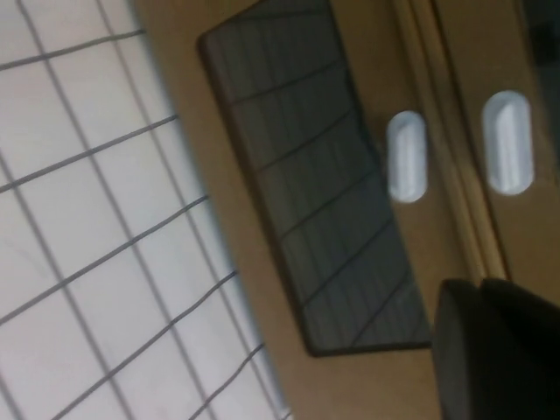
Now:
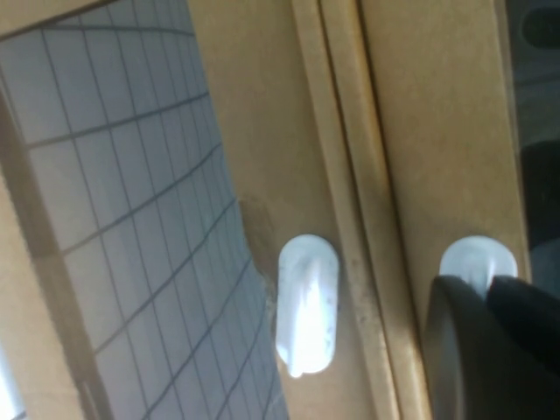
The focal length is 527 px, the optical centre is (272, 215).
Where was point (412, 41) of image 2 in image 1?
out of view
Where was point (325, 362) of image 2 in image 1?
[421, 192]
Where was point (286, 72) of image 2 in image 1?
[377, 19]
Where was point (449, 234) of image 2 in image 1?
[484, 96]
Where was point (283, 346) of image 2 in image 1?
[394, 187]
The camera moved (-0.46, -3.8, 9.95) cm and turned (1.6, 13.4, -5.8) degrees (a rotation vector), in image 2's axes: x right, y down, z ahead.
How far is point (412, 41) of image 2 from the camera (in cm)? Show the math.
Match in image 1: out of view, so can't triangulate
Depth by eye ~ 11.0 cm
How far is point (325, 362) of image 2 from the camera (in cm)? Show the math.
Match in image 1: (421, 192)
Lens distortion: small
Without the rotation = (421, 192) rotated by (-1.6, -13.4, 5.8) degrees = (295, 216)
Parallax in y = 216 - 362 = -146 px
Pixels from centre = 216 - 215 = 1 px
Depth = (focal length * move down - pixels from centre * move ahead) / parallax = (527 * (-3.8) - 1 * 9.95) / (-146) = (-2002.6 - 9.95) / (-146) = -2012.55 / (-146) = 13.8 cm
